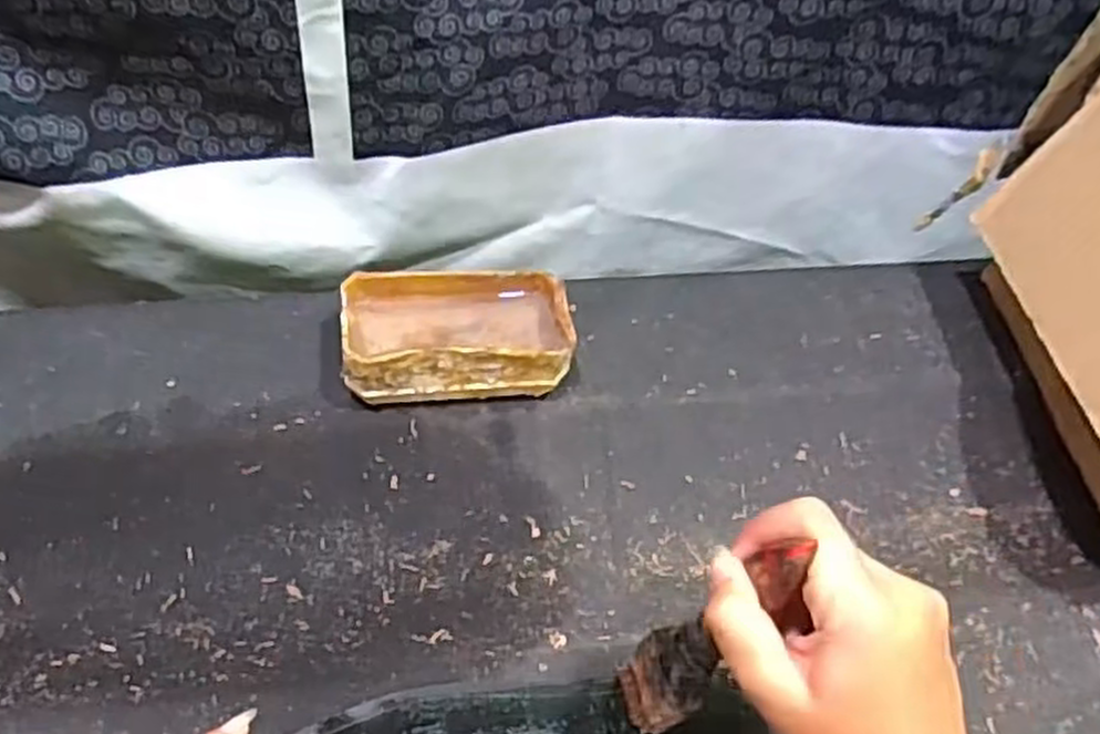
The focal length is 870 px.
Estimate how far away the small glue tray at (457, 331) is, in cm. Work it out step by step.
Edge pixels: (339, 335), (577, 335)
Actual size ≈ 13.4 cm
Size in the image = 577 - 339 = 238 px
Depth = focal length * actual size / size in the image = 870 * 13.4 / 238 = 49.0 cm
